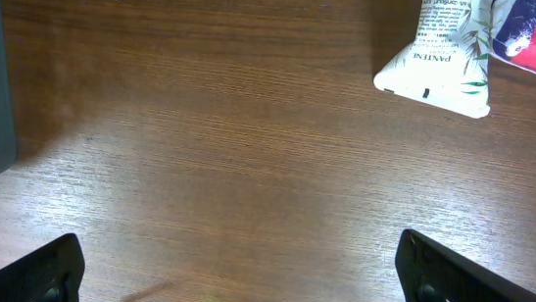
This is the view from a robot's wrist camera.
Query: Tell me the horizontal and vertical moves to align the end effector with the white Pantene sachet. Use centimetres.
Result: 12.6 right, 1.9 up
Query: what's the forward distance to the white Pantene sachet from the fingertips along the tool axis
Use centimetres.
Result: 13.1
